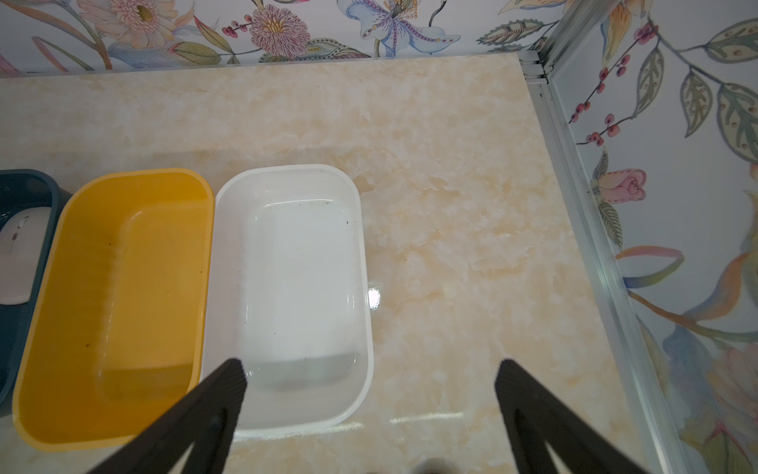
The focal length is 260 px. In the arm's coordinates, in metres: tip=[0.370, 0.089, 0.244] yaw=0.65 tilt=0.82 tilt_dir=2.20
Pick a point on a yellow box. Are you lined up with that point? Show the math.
Yellow box: at (114, 343)
Spot straight below the gripper: (367, 349)
Gap right in the picture ~ -0.288 m
Gap up in the picture ~ 0.001 m
Picture right, in the arm's axes = (cos(yaw), sin(yaw)) = (cos(0.65), sin(0.65)) = (0.796, 0.605)
Picture up, in the arm's axes = (-sin(yaw), cos(yaw)) = (-0.605, 0.796)
Move = gap right * picture right + gap up * picture up = -0.288 * (0.796, 0.605) + 0.001 * (-0.605, 0.796) = (-0.230, -0.173) m
Target = tip + move = (0.370, 0.089) + (-0.230, -0.173) = (0.140, -0.084) m
Distance to move = sqrt((-0.230)**2 + (-0.173)**2) = 0.288 m
Lined up (within 0.02 m)? 0.288 >= 0.02, so no
